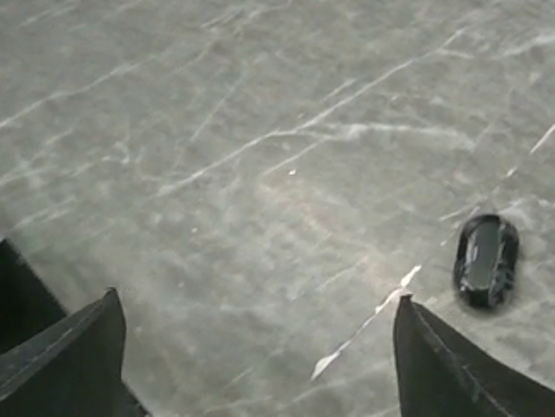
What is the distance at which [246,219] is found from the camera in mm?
526

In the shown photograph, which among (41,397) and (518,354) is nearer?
(41,397)

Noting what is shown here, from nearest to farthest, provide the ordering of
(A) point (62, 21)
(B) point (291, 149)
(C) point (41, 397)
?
(C) point (41, 397)
(B) point (291, 149)
(A) point (62, 21)

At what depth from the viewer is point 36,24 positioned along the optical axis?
2.145 ft

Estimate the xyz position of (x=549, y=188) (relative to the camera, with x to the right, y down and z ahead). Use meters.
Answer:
(0.194, -0.014, 0.480)

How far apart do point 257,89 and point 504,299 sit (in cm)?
26.3

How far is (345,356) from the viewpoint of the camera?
468 mm

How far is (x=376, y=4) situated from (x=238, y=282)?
263 millimetres

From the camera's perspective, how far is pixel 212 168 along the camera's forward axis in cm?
54.9

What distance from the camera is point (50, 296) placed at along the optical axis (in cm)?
54.0

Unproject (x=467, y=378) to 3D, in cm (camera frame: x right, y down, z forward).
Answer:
(2.8, 2.5, 9.7)

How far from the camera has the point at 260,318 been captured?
49.3cm

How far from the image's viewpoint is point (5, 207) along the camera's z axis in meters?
0.58

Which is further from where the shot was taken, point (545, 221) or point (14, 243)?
point (14, 243)

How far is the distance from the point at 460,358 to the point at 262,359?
387 mm

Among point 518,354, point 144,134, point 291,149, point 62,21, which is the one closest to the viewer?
point 518,354

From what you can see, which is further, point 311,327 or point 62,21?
point 62,21

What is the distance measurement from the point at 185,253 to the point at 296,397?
0.14 m

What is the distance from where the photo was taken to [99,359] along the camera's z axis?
0.446 ft

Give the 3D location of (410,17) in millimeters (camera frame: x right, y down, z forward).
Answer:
(110, -157, 559)

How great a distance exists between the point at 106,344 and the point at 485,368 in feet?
0.26

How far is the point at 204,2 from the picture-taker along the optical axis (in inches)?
24.24

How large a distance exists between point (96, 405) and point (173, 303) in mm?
384
